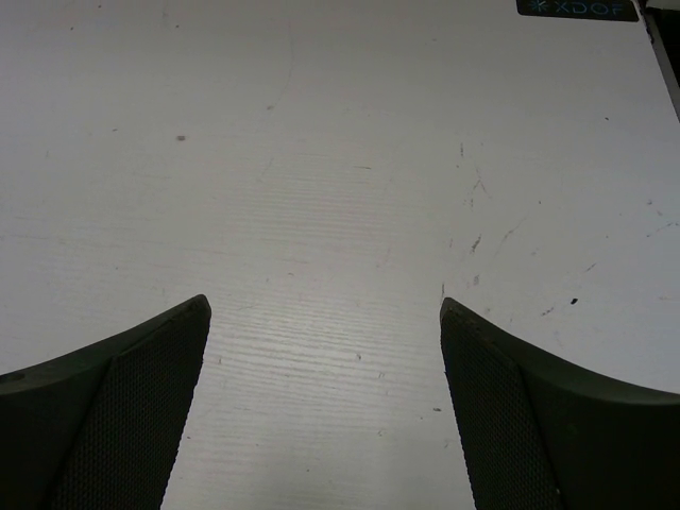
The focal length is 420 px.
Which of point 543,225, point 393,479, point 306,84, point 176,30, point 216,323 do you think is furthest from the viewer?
point 176,30

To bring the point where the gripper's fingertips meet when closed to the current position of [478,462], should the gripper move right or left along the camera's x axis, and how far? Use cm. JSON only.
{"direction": "right", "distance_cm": 4.2}

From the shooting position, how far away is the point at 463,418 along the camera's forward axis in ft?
0.392

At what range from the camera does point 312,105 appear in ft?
1.100

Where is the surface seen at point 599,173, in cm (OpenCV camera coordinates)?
(19.0, -6.4, 30.3)

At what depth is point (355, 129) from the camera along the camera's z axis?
1.061 ft

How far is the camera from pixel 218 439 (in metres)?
0.223

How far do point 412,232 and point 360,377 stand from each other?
0.103 m

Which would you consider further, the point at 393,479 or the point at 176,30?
the point at 176,30

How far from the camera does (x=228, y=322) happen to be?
0.253 m

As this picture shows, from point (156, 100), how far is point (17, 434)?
33.6 cm

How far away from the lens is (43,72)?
35.8 cm

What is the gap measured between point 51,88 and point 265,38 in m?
0.187

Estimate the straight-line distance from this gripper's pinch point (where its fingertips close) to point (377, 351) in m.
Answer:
0.105

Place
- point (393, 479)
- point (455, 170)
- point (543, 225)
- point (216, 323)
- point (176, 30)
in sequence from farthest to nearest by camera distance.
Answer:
point (176, 30)
point (455, 170)
point (543, 225)
point (216, 323)
point (393, 479)

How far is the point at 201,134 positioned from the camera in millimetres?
323

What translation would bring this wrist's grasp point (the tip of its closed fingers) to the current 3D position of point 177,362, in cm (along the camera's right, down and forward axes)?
(-4.2, 1.4, -2.7)

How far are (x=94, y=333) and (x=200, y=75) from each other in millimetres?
228

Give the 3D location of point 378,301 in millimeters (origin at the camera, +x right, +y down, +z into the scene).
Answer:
(24, 25, 259)

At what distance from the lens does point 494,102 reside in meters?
0.336

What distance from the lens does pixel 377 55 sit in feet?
1.189

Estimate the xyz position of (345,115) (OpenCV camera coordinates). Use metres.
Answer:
(0.004, -0.116, 0.330)

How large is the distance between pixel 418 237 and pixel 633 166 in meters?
0.177

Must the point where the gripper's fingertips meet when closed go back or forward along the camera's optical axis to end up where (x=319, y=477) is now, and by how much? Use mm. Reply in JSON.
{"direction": "forward", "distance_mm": 65}

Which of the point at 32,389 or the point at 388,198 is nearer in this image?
the point at 32,389

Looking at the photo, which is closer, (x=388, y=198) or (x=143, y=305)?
(x=143, y=305)

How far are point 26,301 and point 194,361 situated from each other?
0.196 metres
